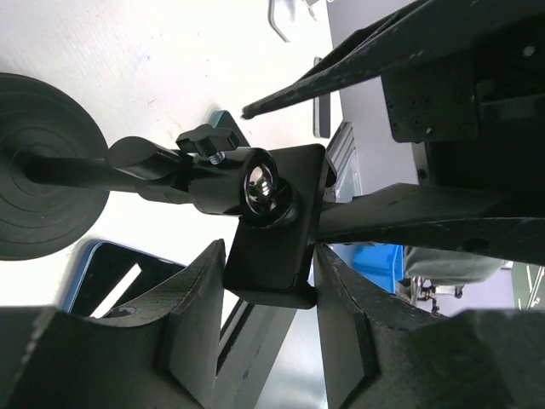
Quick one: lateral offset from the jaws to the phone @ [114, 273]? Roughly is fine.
For the phone @ [114, 273]: 0.13 m to the left.
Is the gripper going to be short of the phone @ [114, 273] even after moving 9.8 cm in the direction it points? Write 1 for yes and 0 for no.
0
